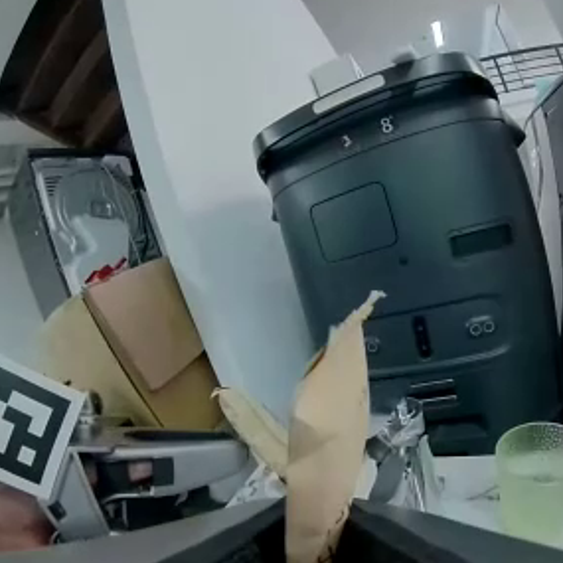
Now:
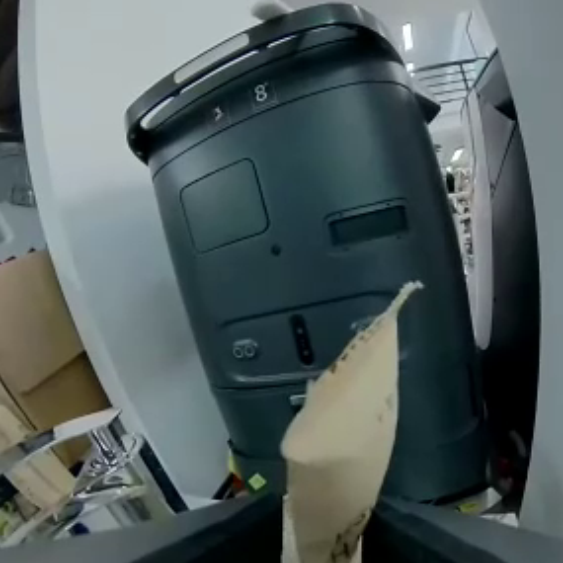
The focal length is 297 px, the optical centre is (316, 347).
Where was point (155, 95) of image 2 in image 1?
[290, 124]
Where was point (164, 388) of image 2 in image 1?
[276, 383]
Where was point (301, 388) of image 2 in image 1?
[418, 378]
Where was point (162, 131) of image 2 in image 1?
[287, 153]
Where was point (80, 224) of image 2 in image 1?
[203, 235]
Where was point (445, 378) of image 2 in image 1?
[538, 366]
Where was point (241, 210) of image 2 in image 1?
[373, 226]
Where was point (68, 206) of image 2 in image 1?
[189, 217]
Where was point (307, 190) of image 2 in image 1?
[430, 210]
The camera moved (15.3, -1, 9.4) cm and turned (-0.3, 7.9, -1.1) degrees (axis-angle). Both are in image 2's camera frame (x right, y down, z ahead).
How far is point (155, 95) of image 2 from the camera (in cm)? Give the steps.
Same point in image 1: (290, 124)
Lens distortion: too large to triangulate
Depth ≈ 34.8 cm
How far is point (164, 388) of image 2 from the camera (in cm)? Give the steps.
Same point in image 1: (276, 383)
Lens distortion: too large to triangulate
Depth ≈ 68.7 cm
